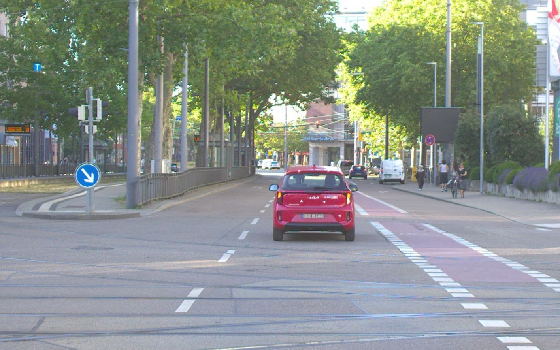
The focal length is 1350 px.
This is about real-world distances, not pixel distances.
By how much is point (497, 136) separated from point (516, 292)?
60.7 metres

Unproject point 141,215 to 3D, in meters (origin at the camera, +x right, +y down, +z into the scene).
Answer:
(-3.60, 1.06, 35.22)

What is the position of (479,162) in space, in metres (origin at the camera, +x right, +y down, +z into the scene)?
(11.40, -0.72, 77.01)

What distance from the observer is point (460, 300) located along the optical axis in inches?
617

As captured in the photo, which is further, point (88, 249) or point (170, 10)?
point (170, 10)

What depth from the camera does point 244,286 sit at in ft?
55.4

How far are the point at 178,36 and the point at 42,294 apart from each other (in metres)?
28.3

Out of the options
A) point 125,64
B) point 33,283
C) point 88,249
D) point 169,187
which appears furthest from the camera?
point 169,187

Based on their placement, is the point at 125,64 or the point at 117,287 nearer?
the point at 117,287

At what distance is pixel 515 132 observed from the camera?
65200 millimetres

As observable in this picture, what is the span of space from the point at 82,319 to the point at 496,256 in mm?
11524

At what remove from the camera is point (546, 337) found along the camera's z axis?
12315 millimetres

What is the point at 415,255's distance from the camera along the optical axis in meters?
23.0

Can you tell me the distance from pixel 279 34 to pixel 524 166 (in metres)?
25.2

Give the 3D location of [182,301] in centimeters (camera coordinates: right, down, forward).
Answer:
(-109, 141, 1523)

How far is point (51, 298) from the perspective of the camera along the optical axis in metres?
15.3

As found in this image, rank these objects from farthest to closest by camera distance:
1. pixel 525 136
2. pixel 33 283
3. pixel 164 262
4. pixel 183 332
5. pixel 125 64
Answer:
pixel 525 136 > pixel 125 64 > pixel 164 262 > pixel 33 283 > pixel 183 332

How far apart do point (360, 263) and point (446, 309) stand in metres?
6.37

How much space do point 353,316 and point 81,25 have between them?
2983 cm

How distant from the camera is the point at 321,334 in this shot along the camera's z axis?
12.4 metres

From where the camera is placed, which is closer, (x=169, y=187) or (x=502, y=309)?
(x=502, y=309)

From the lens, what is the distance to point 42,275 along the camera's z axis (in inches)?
712

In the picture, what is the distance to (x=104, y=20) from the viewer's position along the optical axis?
4243 centimetres
